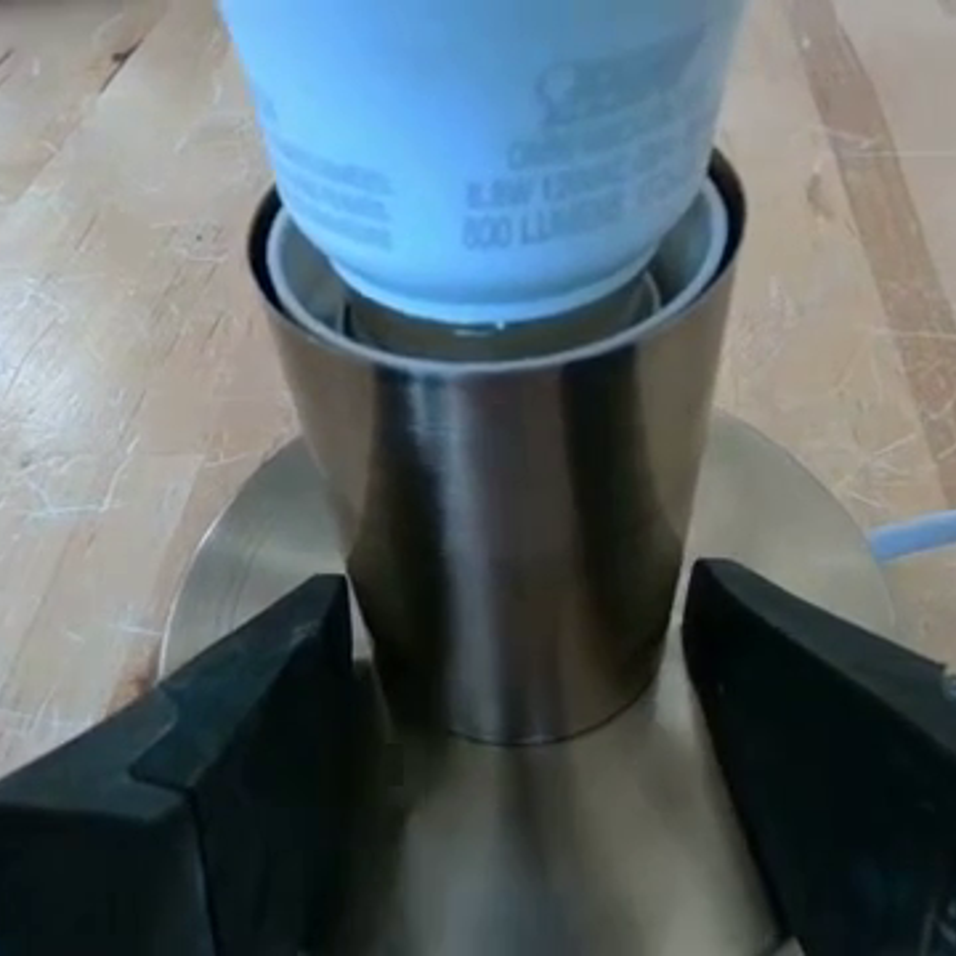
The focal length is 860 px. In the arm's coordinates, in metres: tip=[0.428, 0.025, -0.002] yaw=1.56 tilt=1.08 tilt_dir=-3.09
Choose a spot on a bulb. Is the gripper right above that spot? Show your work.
Bulb: at (489, 128)
Going straight down, the gripper lands at: (527, 674)
Error right in the image ~ 0.000 m
Error up in the image ~ -0.007 m (as if seen from straight overhead; perspective puts the point's pixel above the landing spot)
Image right, in the arm's axes = (cos(yaw), sin(yaw)) = (cos(1.56), sin(1.56)) = (0.011, 1.000)
Image up, in the arm's axes = (-sin(yaw), cos(yaw)) = (-1.000, 0.011)
Move = error right * image right + error up * image up = 0.000 * (0.011, 1.000) + (-0.007) * (-1.000, 0.011) = (0.007, 0.000) m
Goal = tip + move = (0.428, 0.025) + (0.007, 0.000) = (0.435, 0.025) m
Length of the move = sqrt(0.007**2 + 0.000**2) = 0.007 m
Lined up (within 0.02 m)? 0.007 < 0.02, so yes
